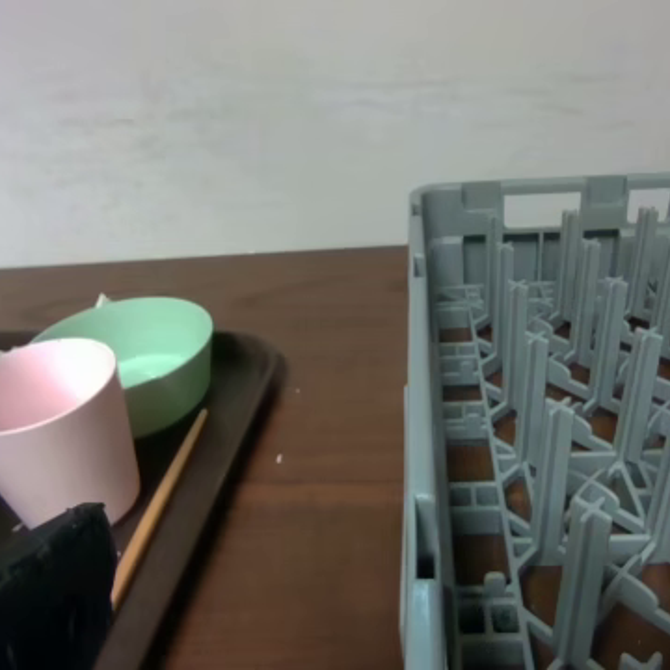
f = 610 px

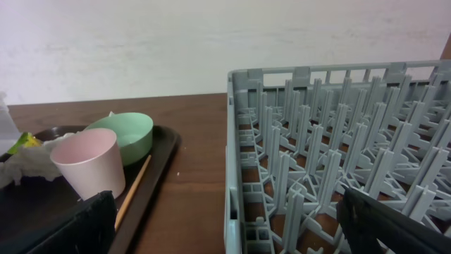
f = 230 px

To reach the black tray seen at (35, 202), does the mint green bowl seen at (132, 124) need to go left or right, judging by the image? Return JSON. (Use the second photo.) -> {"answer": "left"}
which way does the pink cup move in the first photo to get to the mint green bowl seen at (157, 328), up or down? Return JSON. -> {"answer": "up"}
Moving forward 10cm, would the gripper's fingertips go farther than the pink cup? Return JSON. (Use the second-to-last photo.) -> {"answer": false}
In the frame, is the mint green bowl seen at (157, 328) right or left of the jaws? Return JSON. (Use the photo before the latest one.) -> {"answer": "left"}
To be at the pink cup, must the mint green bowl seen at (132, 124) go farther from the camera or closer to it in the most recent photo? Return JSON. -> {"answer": "closer"}
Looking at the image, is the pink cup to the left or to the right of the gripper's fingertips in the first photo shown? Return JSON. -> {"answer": "left"}
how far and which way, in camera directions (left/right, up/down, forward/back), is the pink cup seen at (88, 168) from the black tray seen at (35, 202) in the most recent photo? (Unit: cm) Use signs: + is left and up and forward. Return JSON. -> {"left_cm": -11.0, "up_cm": 5.8, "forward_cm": -6.0}
